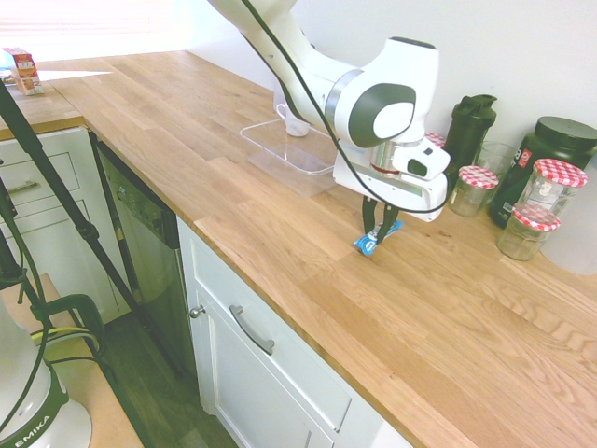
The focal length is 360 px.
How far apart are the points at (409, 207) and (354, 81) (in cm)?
23.4
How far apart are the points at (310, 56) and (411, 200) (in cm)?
26.6
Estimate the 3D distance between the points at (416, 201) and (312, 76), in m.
0.25
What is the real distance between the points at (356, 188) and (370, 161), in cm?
8.2
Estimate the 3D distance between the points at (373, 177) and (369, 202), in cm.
5.4
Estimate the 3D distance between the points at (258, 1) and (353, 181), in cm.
38.2
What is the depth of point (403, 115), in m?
0.46
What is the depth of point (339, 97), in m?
0.45
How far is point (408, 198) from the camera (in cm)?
58.4
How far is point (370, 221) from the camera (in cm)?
66.7
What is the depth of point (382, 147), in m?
0.54
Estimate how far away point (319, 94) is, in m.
0.48
